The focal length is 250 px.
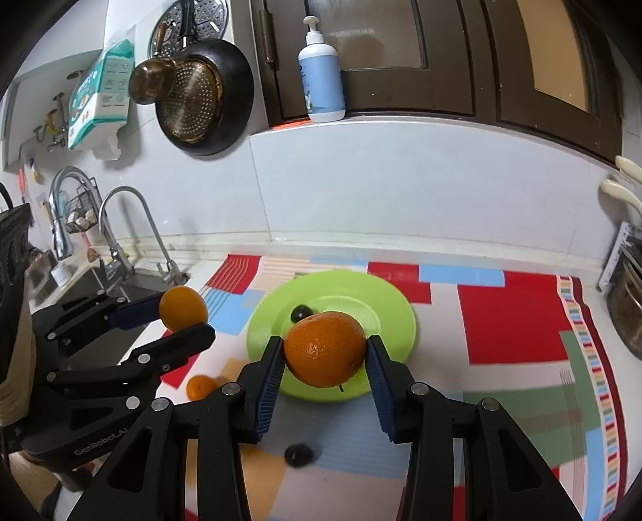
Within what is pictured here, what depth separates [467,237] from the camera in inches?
13.90

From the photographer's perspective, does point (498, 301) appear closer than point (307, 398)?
No

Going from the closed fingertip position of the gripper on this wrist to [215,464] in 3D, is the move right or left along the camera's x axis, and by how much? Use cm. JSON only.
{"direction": "left", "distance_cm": 2.9}

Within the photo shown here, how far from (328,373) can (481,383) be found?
230mm

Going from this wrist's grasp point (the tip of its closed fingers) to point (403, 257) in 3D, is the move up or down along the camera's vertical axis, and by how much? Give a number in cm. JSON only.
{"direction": "up", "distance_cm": 6.7}

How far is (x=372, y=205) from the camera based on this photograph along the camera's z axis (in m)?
0.372

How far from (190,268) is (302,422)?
438mm

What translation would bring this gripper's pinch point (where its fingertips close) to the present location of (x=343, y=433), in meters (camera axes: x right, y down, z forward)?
(0.017, 0.121, 0.081)

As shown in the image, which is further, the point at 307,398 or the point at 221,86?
the point at 221,86

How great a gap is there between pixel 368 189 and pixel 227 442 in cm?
36.4

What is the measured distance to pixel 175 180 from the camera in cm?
43.4

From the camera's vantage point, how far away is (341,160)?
33.8 cm

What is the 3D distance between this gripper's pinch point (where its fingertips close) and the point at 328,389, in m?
0.137

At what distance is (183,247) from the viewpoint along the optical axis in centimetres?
53.3

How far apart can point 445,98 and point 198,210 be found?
52.1 cm

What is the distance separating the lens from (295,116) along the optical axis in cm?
36.7

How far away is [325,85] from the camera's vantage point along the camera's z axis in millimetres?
278

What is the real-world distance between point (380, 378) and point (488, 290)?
344 mm

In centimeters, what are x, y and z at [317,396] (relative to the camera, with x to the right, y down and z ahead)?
(-0.8, 12.4, 23.2)

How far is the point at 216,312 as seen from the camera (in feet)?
1.238

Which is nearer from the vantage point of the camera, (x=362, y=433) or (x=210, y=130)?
(x=362, y=433)

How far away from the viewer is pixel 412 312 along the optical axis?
11.88 inches

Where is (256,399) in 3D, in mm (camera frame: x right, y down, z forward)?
(-23, 42, 74)

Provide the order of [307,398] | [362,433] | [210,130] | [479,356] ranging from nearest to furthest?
1. [362,433]
2. [307,398]
3. [479,356]
4. [210,130]

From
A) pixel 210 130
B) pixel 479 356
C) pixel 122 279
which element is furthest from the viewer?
pixel 122 279

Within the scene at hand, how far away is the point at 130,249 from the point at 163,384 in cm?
59.4

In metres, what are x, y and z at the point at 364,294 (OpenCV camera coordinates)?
(0.057, 0.027, 0.357)
